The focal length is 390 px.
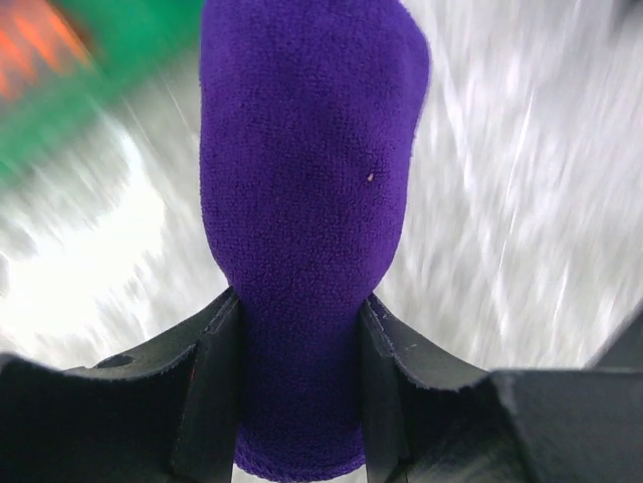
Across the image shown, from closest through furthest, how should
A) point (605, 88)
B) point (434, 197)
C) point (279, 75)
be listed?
point (279, 75) → point (434, 197) → point (605, 88)

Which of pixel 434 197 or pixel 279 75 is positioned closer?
pixel 279 75

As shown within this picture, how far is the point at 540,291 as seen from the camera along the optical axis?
0.377m

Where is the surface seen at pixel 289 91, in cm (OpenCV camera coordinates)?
(-0.8, -4.1, 10.4)

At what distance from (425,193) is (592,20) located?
9.09 inches

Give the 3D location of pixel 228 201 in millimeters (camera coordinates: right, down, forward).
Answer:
(-26, -12, 112)

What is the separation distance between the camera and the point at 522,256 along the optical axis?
0.366m

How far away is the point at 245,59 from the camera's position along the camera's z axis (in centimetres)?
10.6

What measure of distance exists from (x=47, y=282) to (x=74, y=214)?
47 mm

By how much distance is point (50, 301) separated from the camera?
0.256 meters

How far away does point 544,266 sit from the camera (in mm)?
375

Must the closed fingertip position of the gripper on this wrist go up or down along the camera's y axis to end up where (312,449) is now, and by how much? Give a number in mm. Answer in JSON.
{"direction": "down", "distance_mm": 44}

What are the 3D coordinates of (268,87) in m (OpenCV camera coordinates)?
(-0.014, -0.042, 0.105)

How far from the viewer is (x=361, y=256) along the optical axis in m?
0.114

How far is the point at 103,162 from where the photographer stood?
0.255 m

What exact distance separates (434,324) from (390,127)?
0.268 metres

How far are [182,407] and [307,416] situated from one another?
0.058 metres

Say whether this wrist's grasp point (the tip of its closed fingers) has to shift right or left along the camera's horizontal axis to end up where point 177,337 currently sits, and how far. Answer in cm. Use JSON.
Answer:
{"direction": "left", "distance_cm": 2.7}

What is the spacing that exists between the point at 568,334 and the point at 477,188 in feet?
0.619

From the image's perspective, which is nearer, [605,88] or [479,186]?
[479,186]

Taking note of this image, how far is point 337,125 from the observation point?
10.6 centimetres

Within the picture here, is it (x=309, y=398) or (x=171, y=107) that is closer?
(x=309, y=398)

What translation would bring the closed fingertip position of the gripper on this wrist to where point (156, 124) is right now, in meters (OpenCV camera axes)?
(-0.104, -0.098, 0.112)

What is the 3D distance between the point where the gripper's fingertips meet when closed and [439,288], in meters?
0.224

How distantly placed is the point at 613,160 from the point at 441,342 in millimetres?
252

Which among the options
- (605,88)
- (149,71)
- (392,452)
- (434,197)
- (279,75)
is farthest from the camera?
(605,88)

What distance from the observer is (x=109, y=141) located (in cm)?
25.5
